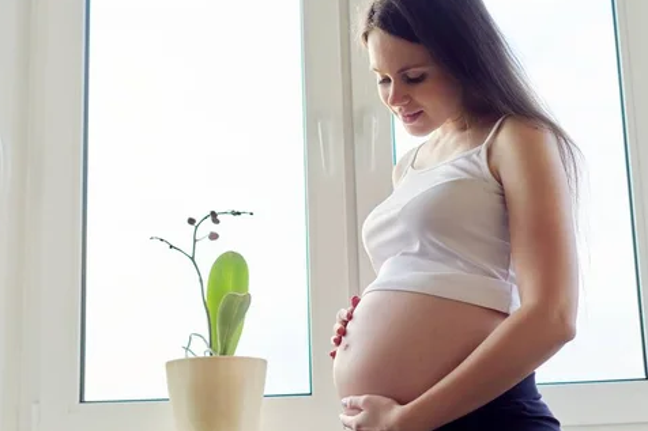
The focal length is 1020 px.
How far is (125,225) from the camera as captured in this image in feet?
5.73

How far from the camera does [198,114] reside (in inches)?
71.0

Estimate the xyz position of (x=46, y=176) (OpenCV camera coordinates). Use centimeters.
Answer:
(-47, -7, 172)

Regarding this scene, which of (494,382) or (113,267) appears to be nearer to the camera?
(494,382)

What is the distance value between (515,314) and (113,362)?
0.83 meters

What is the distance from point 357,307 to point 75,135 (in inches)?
27.9

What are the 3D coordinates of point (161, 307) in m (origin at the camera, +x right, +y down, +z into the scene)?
(-0.28, 0.16, 1.72)

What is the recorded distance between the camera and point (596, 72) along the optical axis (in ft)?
5.98

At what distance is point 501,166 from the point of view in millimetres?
1172

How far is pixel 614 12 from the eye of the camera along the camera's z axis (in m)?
1.84

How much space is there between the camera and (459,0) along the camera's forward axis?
124 centimetres

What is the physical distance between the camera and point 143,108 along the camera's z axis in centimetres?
180

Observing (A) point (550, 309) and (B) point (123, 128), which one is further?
(B) point (123, 128)

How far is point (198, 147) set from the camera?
5.86ft

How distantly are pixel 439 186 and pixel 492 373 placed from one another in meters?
0.24

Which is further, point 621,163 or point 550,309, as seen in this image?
point 621,163

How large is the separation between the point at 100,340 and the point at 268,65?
0.57 m

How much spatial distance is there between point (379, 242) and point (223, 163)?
0.57m

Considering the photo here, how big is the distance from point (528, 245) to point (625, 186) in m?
0.74

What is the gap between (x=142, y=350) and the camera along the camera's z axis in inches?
67.2

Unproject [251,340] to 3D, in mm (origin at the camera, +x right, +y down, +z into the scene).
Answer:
(-123, 212, 1723)
